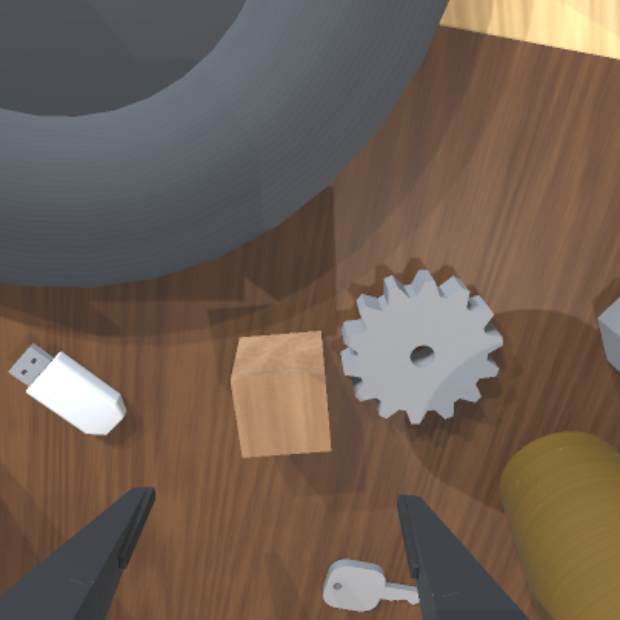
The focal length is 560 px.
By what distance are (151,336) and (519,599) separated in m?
0.202

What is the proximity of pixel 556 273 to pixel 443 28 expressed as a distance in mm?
91

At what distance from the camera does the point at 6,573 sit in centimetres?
24.6

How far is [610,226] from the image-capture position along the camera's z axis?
0.188 meters

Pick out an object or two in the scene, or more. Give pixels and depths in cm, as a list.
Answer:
- key [362, 586]: 24.9 cm
- gear [410, 328]: 18.9 cm
- cube [280, 394]: 17.7 cm
- plug [70, 391]: 20.1 cm

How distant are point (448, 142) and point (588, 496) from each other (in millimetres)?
125

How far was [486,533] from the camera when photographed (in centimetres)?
24.2

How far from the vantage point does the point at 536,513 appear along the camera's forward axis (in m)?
0.198

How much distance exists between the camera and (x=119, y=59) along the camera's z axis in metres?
0.159

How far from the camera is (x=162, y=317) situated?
198mm

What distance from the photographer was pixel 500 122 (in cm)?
17.3

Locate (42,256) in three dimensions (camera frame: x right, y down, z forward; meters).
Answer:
(-0.083, -0.017, 0.170)

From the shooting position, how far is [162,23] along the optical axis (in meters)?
0.155

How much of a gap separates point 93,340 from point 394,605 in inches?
7.01

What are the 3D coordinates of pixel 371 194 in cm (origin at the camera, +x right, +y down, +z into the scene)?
(2.0, -3.8, 18.1)
